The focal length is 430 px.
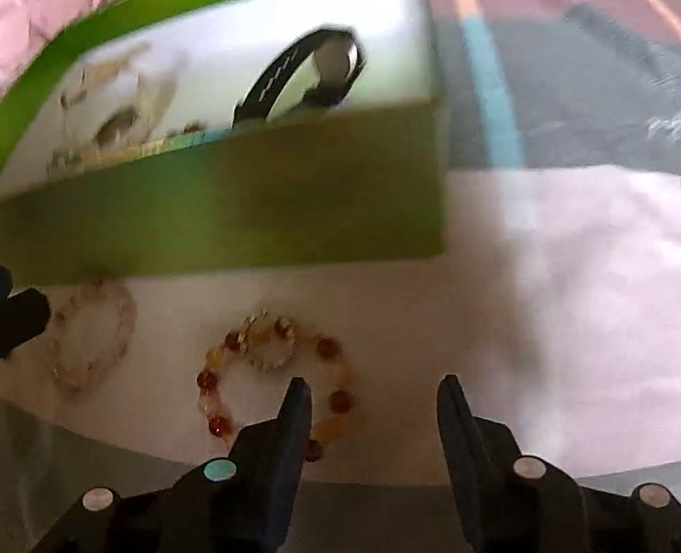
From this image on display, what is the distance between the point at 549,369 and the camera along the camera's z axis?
13.1 centimetres

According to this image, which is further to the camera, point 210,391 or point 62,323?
point 62,323

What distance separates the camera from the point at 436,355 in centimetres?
14.3

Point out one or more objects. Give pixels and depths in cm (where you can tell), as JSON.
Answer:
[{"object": "box", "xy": [217, 204], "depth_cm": 13.9}, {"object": "red bracelet", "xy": [273, 378]}, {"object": "pink bracelet", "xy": [96, 339]}]

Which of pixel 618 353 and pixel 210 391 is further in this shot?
pixel 210 391

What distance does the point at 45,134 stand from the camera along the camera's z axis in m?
0.251

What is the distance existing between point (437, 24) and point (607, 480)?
279 mm

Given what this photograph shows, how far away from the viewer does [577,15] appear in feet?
0.752

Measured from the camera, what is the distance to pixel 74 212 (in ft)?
0.465

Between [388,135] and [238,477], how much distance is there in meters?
0.091

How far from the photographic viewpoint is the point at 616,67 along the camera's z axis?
201 millimetres

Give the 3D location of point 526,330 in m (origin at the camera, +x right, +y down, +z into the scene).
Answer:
(0.066, 0.019, 0.140)

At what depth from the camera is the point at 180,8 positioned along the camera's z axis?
0.251m

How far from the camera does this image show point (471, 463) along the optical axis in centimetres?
7.3

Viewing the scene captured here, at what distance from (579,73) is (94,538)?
288 mm

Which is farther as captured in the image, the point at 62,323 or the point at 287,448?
the point at 62,323

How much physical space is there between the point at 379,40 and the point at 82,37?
0.794 ft

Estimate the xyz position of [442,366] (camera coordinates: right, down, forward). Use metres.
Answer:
(0.034, 0.031, 0.140)
